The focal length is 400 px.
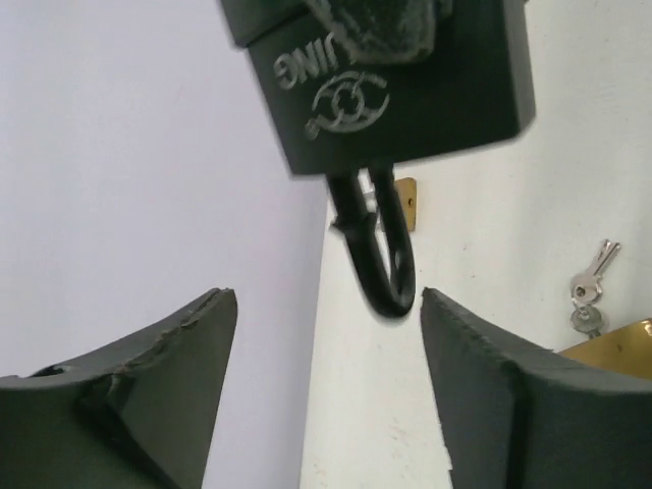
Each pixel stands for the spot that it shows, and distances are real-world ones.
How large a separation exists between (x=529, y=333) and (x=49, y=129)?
0.56 meters

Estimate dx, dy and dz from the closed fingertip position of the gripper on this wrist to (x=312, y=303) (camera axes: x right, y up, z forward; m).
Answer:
(-0.023, -0.072, 0.509)

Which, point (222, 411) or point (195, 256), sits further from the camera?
point (222, 411)

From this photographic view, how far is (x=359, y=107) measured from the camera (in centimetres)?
7.3

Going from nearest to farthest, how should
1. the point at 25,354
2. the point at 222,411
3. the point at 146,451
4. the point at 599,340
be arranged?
1. the point at 146,451
2. the point at 599,340
3. the point at 25,354
4. the point at 222,411

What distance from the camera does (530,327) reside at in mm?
299

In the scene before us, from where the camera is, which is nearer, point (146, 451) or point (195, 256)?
point (146, 451)

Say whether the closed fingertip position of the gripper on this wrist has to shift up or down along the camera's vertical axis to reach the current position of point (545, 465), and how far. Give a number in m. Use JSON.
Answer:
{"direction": "down", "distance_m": 0.017}

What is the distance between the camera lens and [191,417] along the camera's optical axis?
0.340ft

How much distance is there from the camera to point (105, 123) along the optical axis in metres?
0.51

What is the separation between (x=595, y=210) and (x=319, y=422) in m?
0.50

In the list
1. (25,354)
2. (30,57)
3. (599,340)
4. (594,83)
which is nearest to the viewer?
(599,340)

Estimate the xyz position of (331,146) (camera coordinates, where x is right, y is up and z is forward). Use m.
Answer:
(0.001, 0.020, 0.079)

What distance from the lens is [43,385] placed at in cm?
5.5

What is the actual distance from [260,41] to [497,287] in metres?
0.30

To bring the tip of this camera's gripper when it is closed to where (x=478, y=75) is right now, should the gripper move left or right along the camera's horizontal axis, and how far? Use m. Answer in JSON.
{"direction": "right", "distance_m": 0.026}

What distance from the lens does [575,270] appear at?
0.27 m

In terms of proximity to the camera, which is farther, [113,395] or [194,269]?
[194,269]

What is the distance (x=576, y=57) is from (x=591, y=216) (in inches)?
4.44

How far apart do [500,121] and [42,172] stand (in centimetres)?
56.7

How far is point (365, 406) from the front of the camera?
19.66 inches

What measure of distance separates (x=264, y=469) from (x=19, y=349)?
41.0cm

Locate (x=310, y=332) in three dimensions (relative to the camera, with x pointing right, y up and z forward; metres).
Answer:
(-0.027, -0.140, 0.665)

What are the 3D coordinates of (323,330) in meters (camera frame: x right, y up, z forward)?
(-0.005, -0.126, 0.612)

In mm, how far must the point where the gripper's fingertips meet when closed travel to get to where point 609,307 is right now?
205

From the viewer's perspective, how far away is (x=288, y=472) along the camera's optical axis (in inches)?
27.11

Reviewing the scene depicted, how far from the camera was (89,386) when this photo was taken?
6.1cm
